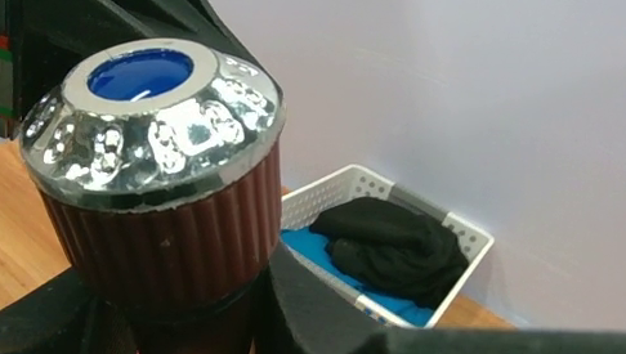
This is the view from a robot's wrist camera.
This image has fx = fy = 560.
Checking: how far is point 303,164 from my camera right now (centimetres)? Approximately 87.2 cm.
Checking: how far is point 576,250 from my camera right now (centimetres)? Approximately 71.4 cm.
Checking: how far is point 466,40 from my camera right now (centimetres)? Approximately 72.3 cm.
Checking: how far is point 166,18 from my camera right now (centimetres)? Approximately 16.9 cm.
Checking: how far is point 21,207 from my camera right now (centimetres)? Approximately 58.4 cm.
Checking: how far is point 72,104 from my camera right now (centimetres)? Approximately 7.3 cm.
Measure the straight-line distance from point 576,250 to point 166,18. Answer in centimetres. Approximately 66.2 cm.
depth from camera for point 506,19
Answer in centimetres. Approximately 69.6 cm.
